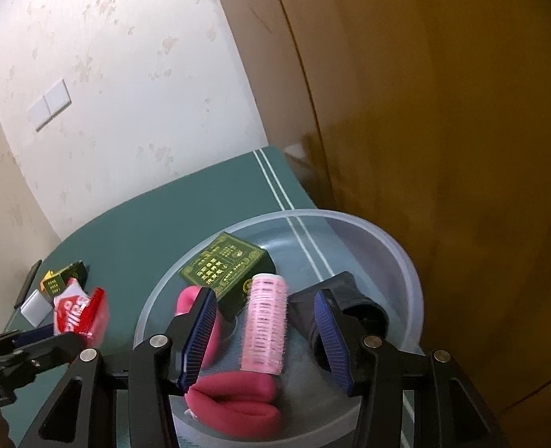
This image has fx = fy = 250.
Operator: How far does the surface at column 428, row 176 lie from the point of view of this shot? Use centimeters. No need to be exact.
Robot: ~14 centimeters.
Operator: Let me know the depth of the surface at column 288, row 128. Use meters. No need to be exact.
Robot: ~0.41 meters.
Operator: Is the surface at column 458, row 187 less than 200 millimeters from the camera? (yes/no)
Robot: Yes.
